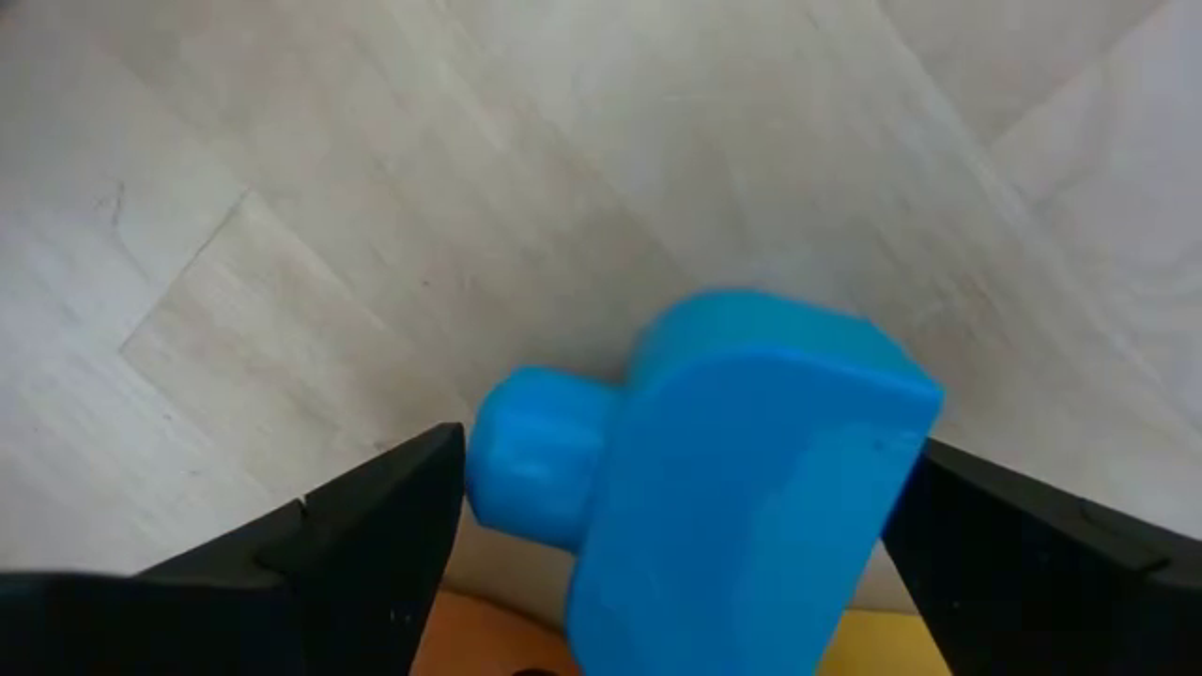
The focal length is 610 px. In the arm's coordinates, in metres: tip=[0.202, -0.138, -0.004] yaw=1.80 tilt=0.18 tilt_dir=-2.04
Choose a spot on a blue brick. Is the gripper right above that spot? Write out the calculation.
Blue brick: at (724, 477)
Where the gripper would land: (663, 445)
Error right in the image ≈ 0.008 m
Error up in the image ≈ 0.009 m, ignoring height (the point only appears below the landing spot because of the viewpoint)
Image right, in the arm's axes = (cos(yaw), sin(yaw)) = (cos(1.80), sin(1.80)) = (-0.227, 0.974)
Image up, in the arm's axes = (-sin(yaw), cos(yaw)) = (-0.974, -0.227)
Move = error right × image right + error up × image up = 0.008 × (-0.227, 0.974) + 0.009 × (-0.974, -0.227) = (-0.011, 0.006) m
Goal = tip + move = (0.202, -0.138) + (-0.011, 0.006) = (0.191, -0.132) m
Distance to move = √((-0.011)² + 0.006²) = 0.013 m
Lined up (within 0.02 m)? 0.013 < 0.02, so yes
